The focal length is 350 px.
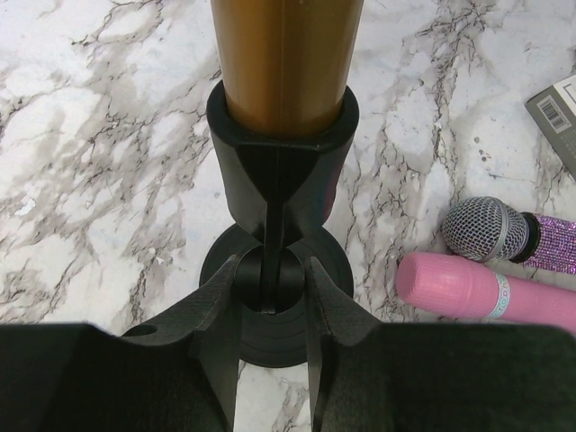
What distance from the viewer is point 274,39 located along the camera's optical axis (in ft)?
0.232

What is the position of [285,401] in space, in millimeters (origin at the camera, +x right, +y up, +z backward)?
(-4, -129, -250)

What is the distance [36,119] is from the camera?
0.279m

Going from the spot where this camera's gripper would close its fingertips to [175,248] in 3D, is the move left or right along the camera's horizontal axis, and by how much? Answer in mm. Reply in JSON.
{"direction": "left", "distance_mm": 80}

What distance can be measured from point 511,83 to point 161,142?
32.7cm

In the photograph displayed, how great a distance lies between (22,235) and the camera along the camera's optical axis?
0.844ft

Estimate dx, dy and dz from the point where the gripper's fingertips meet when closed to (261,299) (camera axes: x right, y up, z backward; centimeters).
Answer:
(-0.3, -0.8, 3.1)

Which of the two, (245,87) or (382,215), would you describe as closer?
(245,87)

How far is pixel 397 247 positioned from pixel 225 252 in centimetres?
13.6

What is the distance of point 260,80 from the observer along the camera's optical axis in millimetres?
79

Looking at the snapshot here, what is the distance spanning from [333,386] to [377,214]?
246 mm

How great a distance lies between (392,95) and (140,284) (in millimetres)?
264

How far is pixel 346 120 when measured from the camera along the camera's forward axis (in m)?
0.094

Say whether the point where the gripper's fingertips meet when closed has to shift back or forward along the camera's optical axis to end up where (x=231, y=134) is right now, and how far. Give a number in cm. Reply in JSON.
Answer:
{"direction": "back", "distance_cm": 5.8}

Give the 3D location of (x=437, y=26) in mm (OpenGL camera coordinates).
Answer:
(143, 189, -340)

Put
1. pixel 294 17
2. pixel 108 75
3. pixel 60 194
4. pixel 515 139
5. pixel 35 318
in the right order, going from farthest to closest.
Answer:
pixel 515 139
pixel 108 75
pixel 60 194
pixel 35 318
pixel 294 17

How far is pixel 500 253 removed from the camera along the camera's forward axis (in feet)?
0.822

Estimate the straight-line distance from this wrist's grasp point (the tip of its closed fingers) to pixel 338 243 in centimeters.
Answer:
13.9

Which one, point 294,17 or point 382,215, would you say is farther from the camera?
point 382,215

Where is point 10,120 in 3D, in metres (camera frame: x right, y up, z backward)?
(-0.222, 0.079, -0.276)

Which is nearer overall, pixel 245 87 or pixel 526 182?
pixel 245 87

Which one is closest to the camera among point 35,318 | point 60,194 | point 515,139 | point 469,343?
point 469,343

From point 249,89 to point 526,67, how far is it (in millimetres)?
371

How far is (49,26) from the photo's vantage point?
0.980 ft

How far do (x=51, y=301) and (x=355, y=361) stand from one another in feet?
0.902

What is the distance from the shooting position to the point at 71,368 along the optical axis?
0.035 meters

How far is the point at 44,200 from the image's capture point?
265mm
